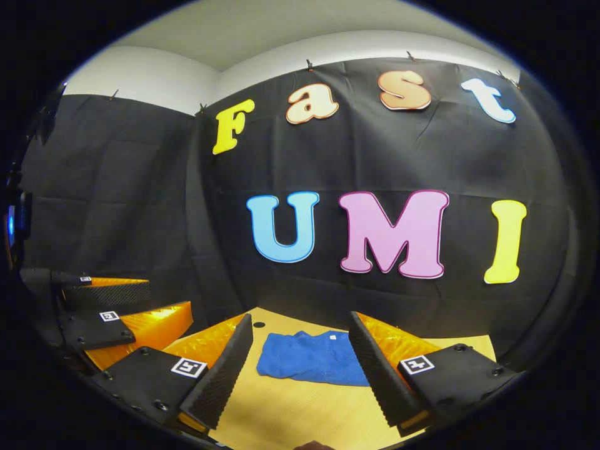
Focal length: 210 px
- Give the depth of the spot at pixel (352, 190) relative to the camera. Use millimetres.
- 640mm
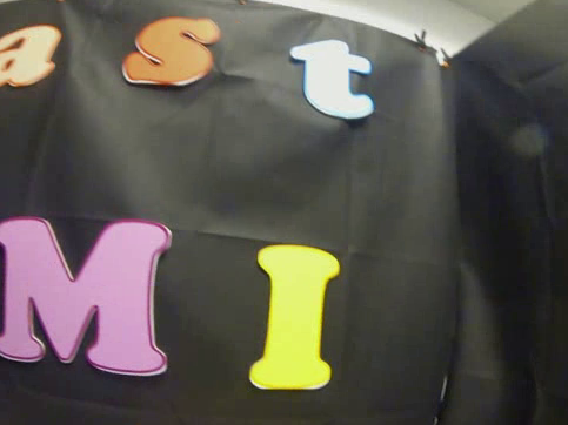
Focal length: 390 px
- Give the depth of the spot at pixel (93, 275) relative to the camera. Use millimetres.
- 611mm
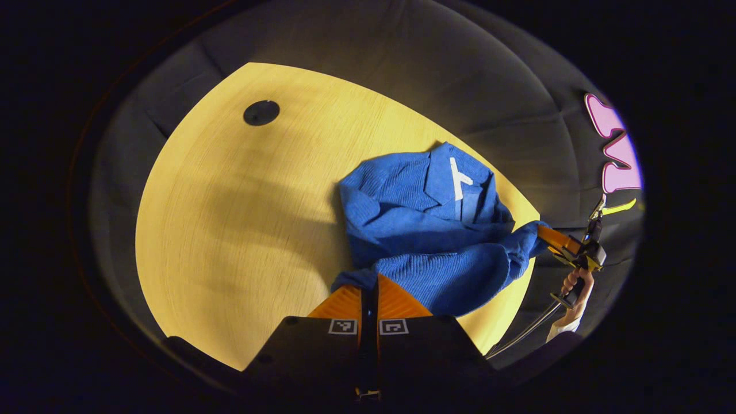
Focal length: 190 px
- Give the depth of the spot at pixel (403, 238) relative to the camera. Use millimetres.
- 253mm
